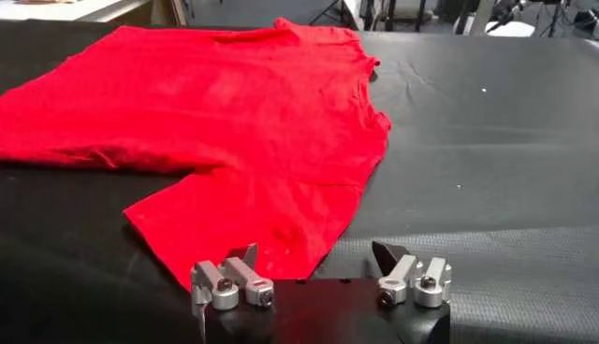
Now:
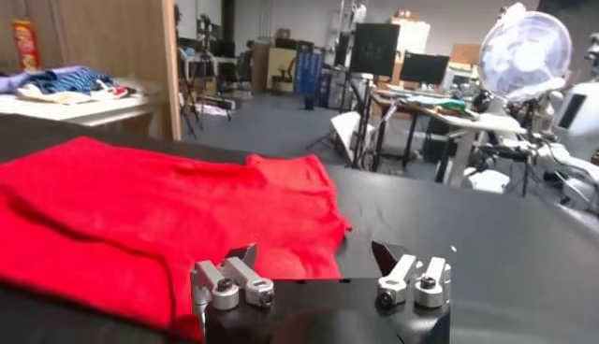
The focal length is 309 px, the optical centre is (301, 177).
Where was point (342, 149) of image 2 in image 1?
[349, 19]
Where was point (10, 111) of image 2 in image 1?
[24, 17]
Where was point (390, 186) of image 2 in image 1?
[418, 43]
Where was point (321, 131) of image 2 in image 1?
[323, 4]
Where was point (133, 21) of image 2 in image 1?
out of view
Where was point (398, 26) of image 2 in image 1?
out of view
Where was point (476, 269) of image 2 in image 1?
[500, 103]
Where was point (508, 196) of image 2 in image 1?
[535, 39]
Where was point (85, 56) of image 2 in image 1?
out of view
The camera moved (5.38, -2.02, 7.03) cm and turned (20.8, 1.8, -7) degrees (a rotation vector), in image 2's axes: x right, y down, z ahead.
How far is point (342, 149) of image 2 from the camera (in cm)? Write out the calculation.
In image 1: (349, 19)
Lens distortion: small
Without the rotation = (349, 19) rotated by (-20.8, -1.8, 7) degrees = (345, 149)
Shift in x = 345 - 342 = 3 px, too small to triangulate
Depth by eye ≈ 349.9 cm
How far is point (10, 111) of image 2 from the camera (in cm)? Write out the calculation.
In image 1: (24, 17)
Lens distortion: small
Without the rotation = (24, 17) rotated by (-20.8, -1.8, 7) degrees = (55, 110)
Shift in x = 55 - 10 = 45 px
Pixels from centre = 55 - 301 = -246 px
Depth = (focal length × move right - pixels from centre × move ahead) / shift = (309 × 5.38 - (-246) × 7.03) / 45 = (1662.42 - (-1729.38)) / 45 = 3391.8 / 45 = 75.4 cm
